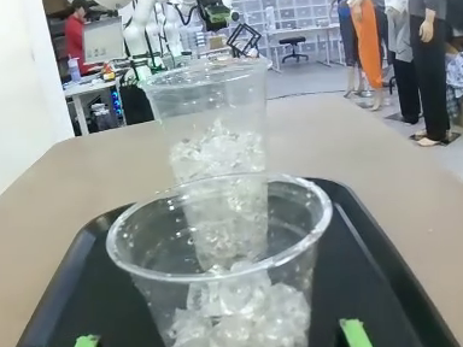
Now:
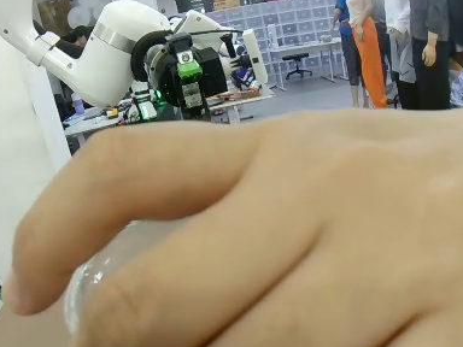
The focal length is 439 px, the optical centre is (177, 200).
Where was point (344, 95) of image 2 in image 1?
[339, 78]
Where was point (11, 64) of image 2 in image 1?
[13, 12]
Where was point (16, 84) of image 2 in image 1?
[17, 33]
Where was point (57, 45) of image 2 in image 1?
out of view
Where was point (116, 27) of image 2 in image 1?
out of view
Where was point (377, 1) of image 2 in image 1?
out of view
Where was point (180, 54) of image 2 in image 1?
out of view
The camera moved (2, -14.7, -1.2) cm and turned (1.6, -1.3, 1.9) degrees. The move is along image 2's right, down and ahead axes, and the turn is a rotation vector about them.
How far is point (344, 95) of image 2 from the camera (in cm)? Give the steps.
Match in image 1: (339, 78)
Lens distortion: too large to triangulate
Estimated depth ≈ 481.4 cm
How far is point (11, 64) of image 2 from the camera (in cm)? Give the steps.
Match in image 1: (13, 12)
Lens distortion: too large to triangulate
Estimated depth ≈ 167.0 cm
